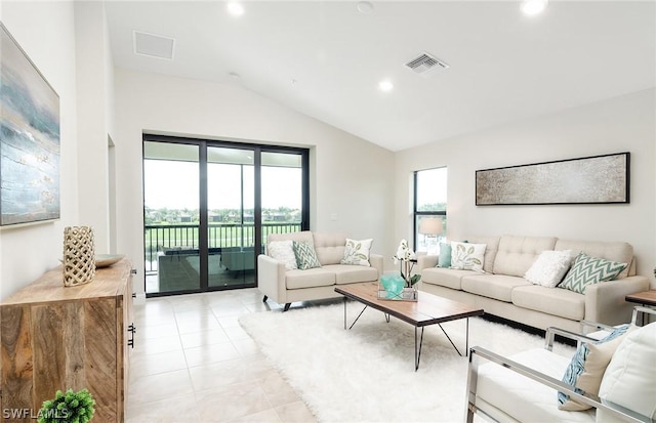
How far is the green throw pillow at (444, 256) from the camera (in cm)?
461.7
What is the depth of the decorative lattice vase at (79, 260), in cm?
178.4
